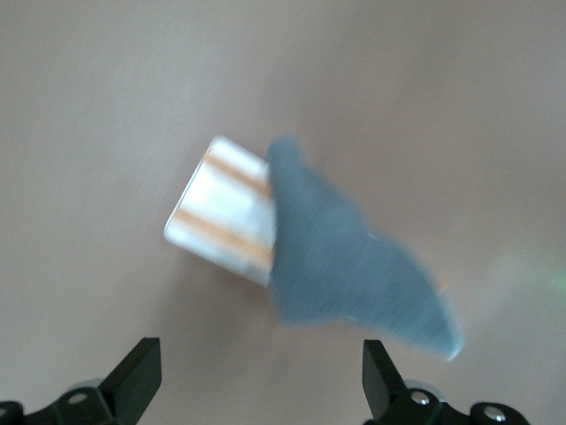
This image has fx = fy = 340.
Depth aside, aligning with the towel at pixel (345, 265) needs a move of six centimetres to the right and one centimetre up.
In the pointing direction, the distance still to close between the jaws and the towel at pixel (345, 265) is thirteen centimetres.
